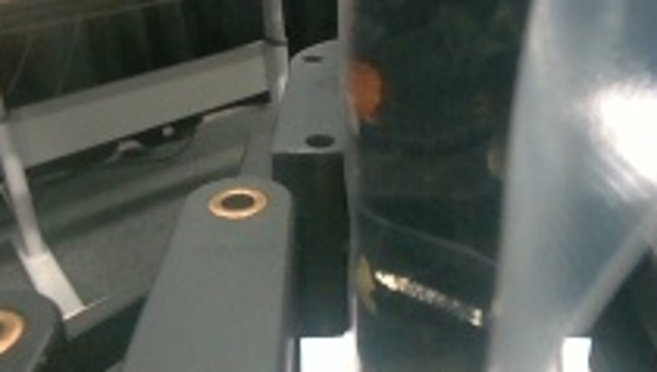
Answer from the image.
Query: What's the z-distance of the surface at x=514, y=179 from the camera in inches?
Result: 2.7 inches
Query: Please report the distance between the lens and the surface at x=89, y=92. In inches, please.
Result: 69.3 inches
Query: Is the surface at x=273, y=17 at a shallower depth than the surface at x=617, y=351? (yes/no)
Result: No
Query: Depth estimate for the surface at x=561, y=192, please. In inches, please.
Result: 2.7 inches
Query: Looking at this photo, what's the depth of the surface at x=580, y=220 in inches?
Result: 2.7 inches
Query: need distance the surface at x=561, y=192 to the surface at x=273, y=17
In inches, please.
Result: 75.9 inches
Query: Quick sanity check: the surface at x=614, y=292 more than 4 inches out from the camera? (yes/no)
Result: No
